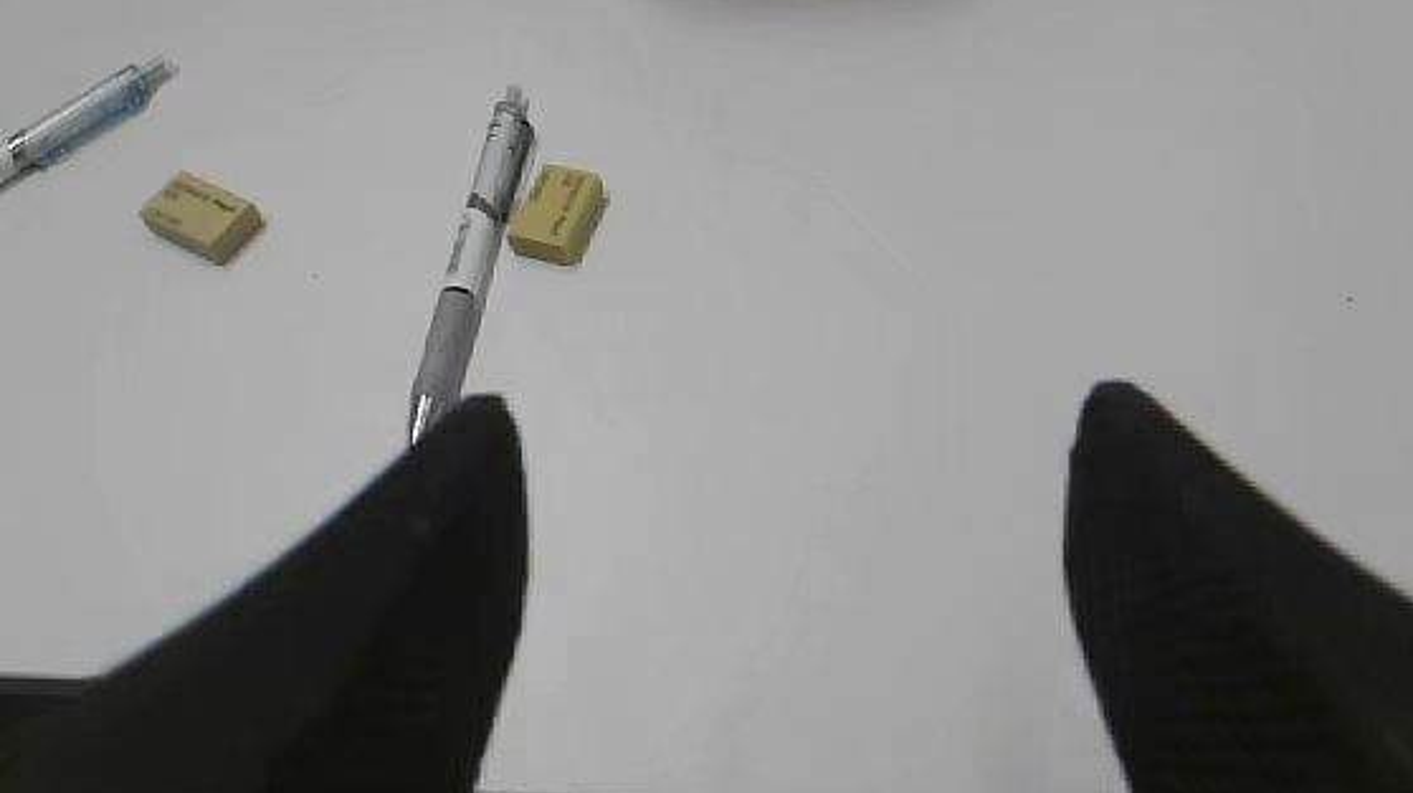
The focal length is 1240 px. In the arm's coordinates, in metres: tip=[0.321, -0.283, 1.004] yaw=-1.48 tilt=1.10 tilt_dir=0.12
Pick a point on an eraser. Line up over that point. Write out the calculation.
Eraser: at (193, 214)
Where the gripper would land: below the image
Offset right in the image: about -0.204 m
Offset up in the image: about 0.205 m
Image right, in the arm's axes = (cos(yaw), sin(yaw)) = (cos(-1.48), sin(-1.48)) = (0.091, -0.996)
Image up, in the arm's axes = (-sin(yaw), cos(yaw)) = (0.996, 0.091)
Move = offset right * image right + offset up * image up = -0.204 * (0.091, -0.996) + 0.205 * (0.996, 0.091) = (0.186, 0.222) m
New position = tip + move = (0.321, -0.283) + (0.186, 0.222) = (0.507, -0.061) m
Distance to move = sqrt(0.186^2 + 0.222^2) = 0.290 m
Lined up before moving (within 0.02 m)? 0.290 >= 0.02, so no
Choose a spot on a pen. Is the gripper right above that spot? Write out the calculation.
Pen: at (510, 143)
Where the gripper would land: below the image
Offset right in the image: about -0.106 m
Offset up in the image: about 0.237 m
Image right, in the arm's axes = (cos(yaw), sin(yaw)) = (cos(-1.48), sin(-1.48)) = (0.091, -0.996)
Image up, in the arm's axes = (-sin(yaw), cos(yaw)) = (0.996, 0.091)
Move = offset right * image right + offset up * image up = -0.106 * (0.091, -0.996) + 0.237 * (0.996, 0.091) = (0.226, 0.127) m
New position = tip + move = (0.321, -0.283) + (0.226, 0.127) = (0.547, -0.156) m
Distance to move = sqrt(0.226^2 + 0.127^2) = 0.259 m
Lined up (within 0.02 m)? 0.259 >= 0.02, so no
